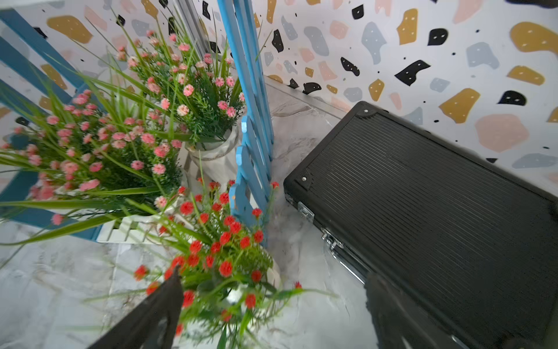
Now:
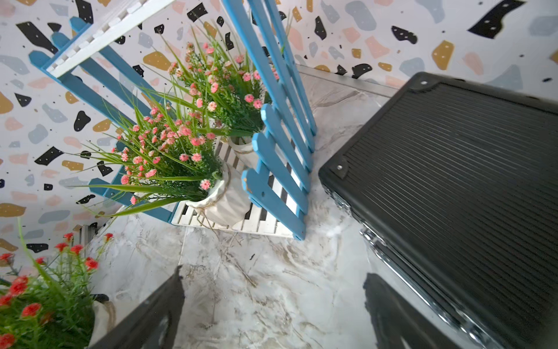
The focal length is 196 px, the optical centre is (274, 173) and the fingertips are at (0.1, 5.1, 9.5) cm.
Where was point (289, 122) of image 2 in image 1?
[259, 133]
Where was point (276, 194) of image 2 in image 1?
[252, 206]
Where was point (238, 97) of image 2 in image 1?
[207, 101]
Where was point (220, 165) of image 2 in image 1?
[179, 175]
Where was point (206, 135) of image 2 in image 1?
[171, 143]
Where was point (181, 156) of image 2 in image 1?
[133, 164]
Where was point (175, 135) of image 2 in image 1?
[126, 138]
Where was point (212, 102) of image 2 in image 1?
[183, 105]
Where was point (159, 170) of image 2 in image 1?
[99, 180]
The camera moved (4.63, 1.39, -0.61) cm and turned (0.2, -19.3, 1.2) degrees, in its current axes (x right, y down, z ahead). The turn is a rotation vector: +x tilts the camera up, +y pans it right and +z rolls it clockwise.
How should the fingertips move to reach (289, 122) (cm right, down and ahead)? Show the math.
In image 1: (259, 133)
Lens distortion: small
Without the rotation = (259, 133) rotated by (-0.2, 19.3, -1.2) degrees = (325, 132)
Parallax in x = 325 - 289 = 36 px
Pixels from centre = 325 - 274 = 51 px
Depth = (focal length · move right - pixels from centre · move ahead) / parallax = (196 · 4.63 - 51 · (-0.61)) / 36 = (907.48 - (-31.11)) / 36 = 938.59 / 36 = 26.1 cm
Right of the camera ≈ 1.9 cm
Down from the camera ≈ -6.4 cm
Offset = (right, down, depth) - fingertips = (1.9, -6.4, 26.1) - (0.1, 5.1, 9.5) = (1.8, -11.5, 16.6) cm
Between the fingers? no
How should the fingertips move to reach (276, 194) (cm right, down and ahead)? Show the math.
In image 1: (252, 206)
Lens distortion: small
Without the rotation = (252, 206) rotated by (-0.2, 19.3, -1.2) degrees = (320, 207)
Parallax in x = 320 - 276 = 44 px
Pixels from centre = 320 - 274 = 46 px
Depth = (focal length · move right - pixels from centre · move ahead) / parallax = (196 · 4.63 - 46 · (-0.61)) / 44 = (907.48 - (-28.06)) / 44 = 935.54 / 44 = 21.3 cm
Right of the camera ≈ 0.1 cm
Down from the camera ≈ 2.1 cm
Offset = (right, down, depth) - fingertips = (0.1, 2.1, 21.3) - (0.1, 5.1, 9.5) = (0.0, -3.0, 11.8) cm
Between the fingers? no
